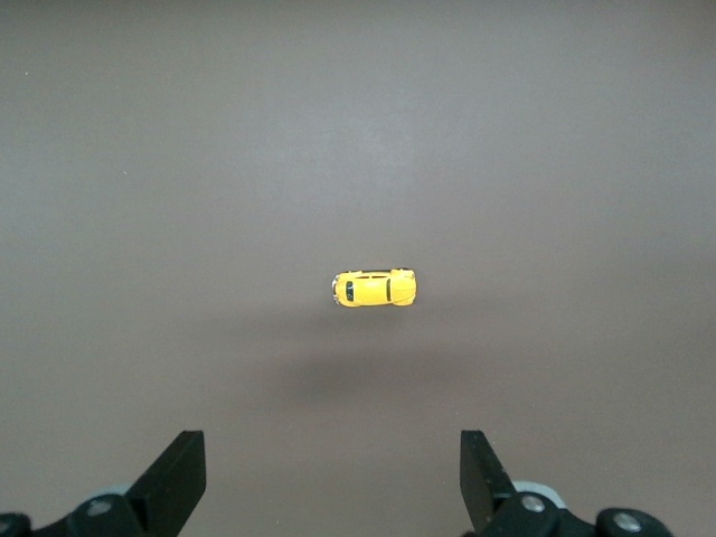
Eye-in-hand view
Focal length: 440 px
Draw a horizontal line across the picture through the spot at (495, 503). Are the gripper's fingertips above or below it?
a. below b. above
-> b
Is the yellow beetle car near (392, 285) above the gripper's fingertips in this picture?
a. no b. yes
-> b
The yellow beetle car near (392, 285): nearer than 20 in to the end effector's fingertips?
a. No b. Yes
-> b
